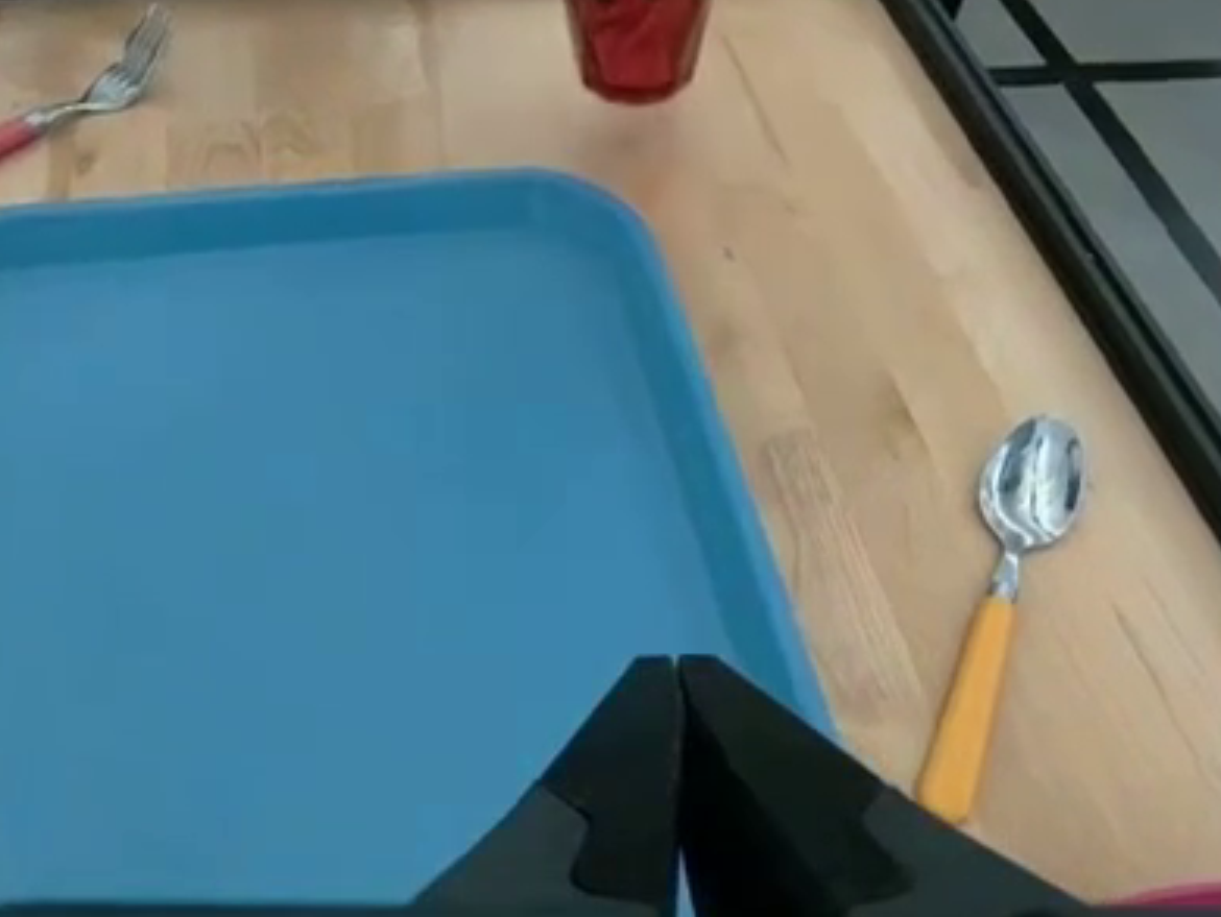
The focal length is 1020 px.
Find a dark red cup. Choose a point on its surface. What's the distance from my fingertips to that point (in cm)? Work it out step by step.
Where the fingertips would meet: pixel (669, 696), depth ~ 10.9 cm
Dark red cup: pixel (662, 4), depth ~ 47.4 cm
Ahead = object depth - fingertip depth = 47.4 - 10.9 = 36.5 cm
Right of the fingertips ~ 3.2 cm
Down from the fingertips ~ -26.2 cm
Distance = sqrt(ahead**2 + right**2 + down**2) = sqrt(36.5**2 + 3.2**2 + (-26.2)**2) = 45.0 cm
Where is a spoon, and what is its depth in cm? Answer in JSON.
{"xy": [1028, 486], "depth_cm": 41.7}
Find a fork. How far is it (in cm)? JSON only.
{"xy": [117, 89], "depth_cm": 53.1}
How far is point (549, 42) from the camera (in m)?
0.586
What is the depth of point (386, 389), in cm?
43.4
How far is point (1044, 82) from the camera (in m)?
2.107
